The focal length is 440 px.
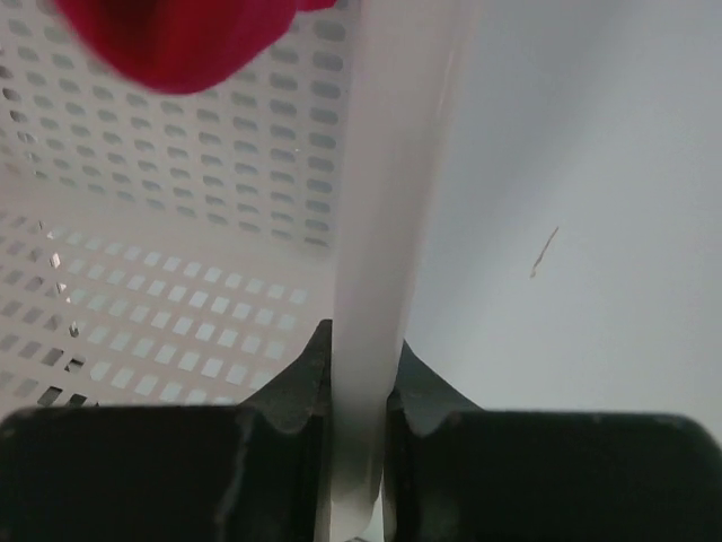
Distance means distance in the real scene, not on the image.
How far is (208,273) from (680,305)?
22.9 centimetres

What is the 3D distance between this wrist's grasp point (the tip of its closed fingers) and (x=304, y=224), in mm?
83

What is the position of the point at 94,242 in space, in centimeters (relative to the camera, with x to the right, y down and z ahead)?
(-15.1, -1.8, 24.9)

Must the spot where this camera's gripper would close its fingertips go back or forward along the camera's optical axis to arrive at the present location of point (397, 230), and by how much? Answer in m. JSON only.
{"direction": "back", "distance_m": 0.079}

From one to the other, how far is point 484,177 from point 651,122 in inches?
2.23

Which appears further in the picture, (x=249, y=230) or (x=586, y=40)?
(x=249, y=230)

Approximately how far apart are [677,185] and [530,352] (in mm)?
95

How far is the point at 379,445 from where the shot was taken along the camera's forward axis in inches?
3.69

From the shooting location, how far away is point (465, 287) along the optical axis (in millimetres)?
198

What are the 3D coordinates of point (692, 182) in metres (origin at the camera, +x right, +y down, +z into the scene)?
(0.116, -0.032, 0.149)

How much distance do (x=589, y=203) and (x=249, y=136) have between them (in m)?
0.139

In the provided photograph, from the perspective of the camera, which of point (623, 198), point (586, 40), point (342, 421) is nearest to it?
point (342, 421)

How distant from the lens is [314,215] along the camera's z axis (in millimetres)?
212

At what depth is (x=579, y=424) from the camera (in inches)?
1.28

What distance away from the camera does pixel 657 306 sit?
17.9 centimetres

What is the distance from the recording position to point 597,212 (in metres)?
0.163

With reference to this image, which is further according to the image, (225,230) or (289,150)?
(225,230)

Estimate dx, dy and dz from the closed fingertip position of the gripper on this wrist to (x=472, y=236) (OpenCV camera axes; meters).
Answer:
(0.049, -0.033, 0.033)

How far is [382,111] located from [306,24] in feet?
0.367

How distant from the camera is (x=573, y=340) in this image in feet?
0.651

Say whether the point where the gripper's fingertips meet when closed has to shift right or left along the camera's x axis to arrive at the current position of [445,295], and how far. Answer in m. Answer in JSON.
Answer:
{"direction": "right", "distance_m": 0.042}

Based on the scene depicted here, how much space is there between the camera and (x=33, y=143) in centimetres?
21.9

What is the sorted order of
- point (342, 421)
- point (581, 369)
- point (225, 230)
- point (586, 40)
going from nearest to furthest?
point (342, 421) < point (586, 40) < point (581, 369) < point (225, 230)

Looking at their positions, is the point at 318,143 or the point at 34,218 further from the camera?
the point at 34,218

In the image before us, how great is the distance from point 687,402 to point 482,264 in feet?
0.397

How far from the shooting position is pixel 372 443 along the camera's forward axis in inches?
3.65

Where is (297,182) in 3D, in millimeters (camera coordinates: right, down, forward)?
(-28, -41, 199)
